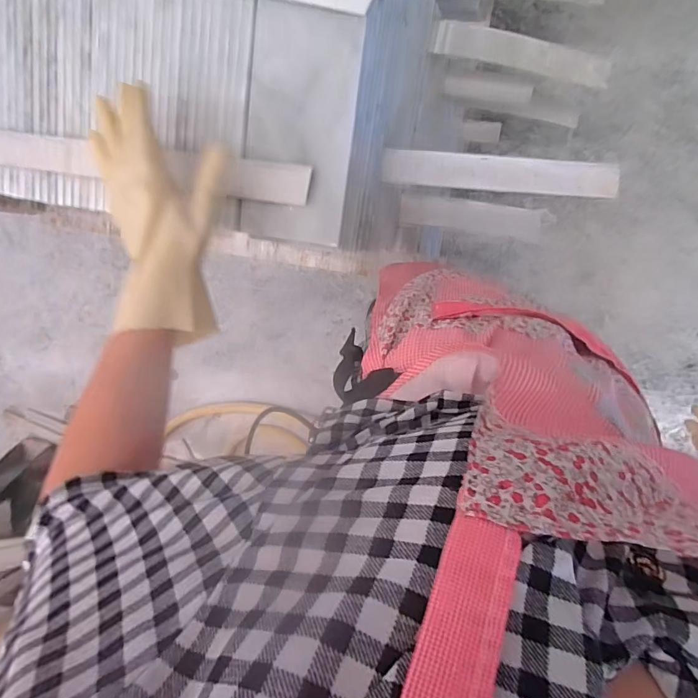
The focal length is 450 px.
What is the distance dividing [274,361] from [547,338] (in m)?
1.115

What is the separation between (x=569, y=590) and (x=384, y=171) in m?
0.453

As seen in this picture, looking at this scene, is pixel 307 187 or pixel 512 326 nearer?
pixel 512 326

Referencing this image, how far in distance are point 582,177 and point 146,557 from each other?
539mm

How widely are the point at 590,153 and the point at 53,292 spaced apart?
5.149 ft

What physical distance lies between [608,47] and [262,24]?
923 mm

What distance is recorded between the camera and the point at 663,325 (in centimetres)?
106.6

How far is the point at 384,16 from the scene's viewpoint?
424 mm

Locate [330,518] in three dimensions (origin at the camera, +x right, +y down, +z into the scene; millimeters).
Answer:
(-7, 69, 185)

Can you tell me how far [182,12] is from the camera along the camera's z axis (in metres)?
0.420

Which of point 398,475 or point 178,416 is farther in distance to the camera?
point 178,416

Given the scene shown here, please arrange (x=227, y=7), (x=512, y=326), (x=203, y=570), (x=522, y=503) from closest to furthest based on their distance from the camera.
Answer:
(x=522, y=503), (x=203, y=570), (x=512, y=326), (x=227, y=7)

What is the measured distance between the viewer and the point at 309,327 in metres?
1.341

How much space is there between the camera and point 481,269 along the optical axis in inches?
44.90

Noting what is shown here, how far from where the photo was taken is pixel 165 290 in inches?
14.28

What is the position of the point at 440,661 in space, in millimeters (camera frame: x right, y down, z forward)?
(27, 92, 133)

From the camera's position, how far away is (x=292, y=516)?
19.5 cm

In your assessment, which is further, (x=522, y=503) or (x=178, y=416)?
(x=178, y=416)

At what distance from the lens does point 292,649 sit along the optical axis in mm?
136

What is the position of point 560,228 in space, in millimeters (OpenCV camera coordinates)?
(510, -290, 1070)

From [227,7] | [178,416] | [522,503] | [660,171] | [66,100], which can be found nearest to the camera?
[522,503]

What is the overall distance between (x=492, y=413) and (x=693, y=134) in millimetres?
1096

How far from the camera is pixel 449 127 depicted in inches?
29.00
